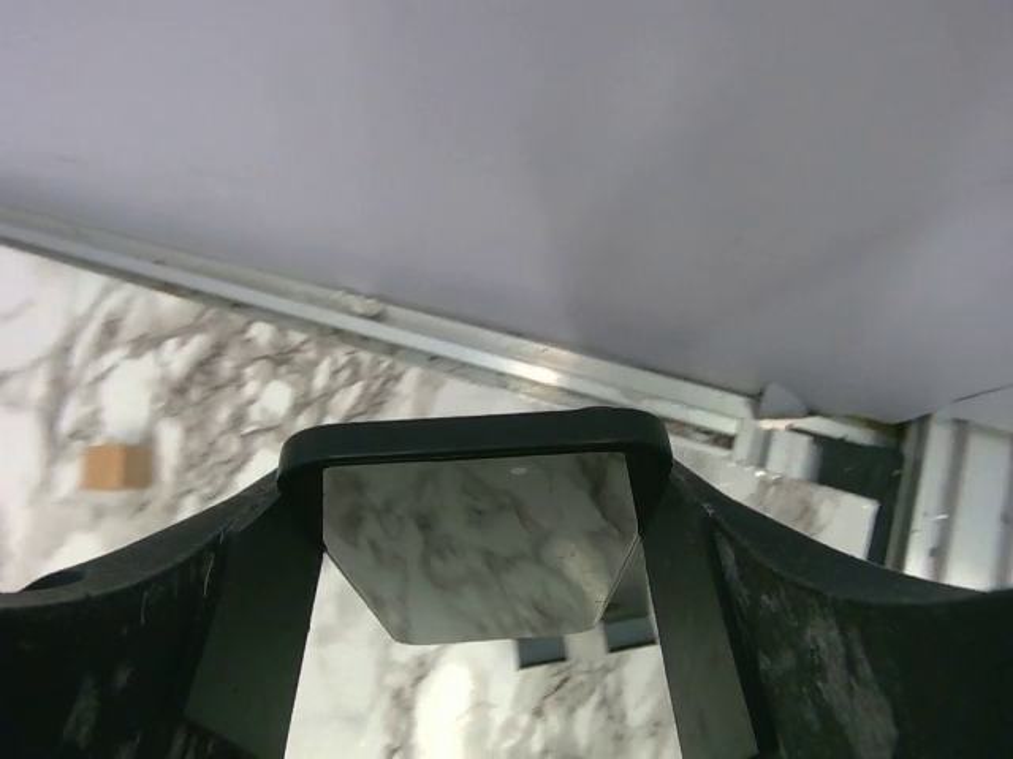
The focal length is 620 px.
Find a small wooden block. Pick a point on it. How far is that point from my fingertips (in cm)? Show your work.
Where the fingertips would meet: at (485, 465), depth: about 14.9 cm
Small wooden block: at (114, 465), depth: about 35.0 cm
Forward = object depth - fingertip depth = 35.0 - 14.9 = 20.1 cm
Right of the fingertips: about -21.9 cm
Down from the fingertips: about 2.7 cm
Distance = sqrt(forward^2 + right^2 + down^2) = sqrt(20.1^2 + (-21.9)^2 + 2.7^2) = 29.8 cm
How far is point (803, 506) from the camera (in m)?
0.329
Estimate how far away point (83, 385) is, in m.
0.390
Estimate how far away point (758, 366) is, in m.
0.334
